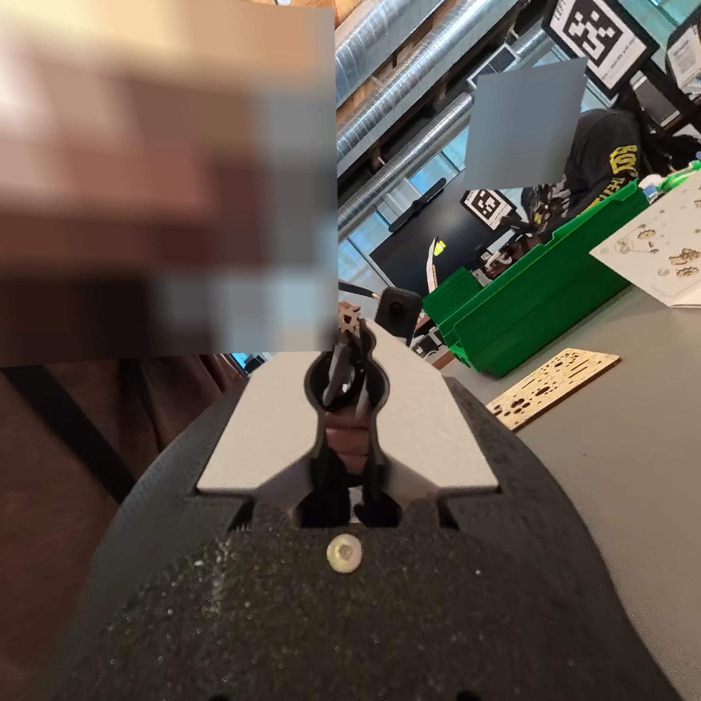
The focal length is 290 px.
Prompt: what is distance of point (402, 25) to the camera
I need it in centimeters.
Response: 255.6 cm.

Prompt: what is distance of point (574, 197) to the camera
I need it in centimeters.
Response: 109.9 cm.

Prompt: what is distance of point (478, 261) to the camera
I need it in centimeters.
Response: 346.3 cm.

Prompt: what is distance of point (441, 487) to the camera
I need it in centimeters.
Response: 6.3 cm.

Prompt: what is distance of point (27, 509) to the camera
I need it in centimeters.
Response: 15.7 cm.

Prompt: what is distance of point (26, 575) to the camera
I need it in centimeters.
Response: 14.6 cm.

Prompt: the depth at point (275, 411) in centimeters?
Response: 8.2 cm.

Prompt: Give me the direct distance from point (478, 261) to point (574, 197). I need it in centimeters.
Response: 250.4 cm.

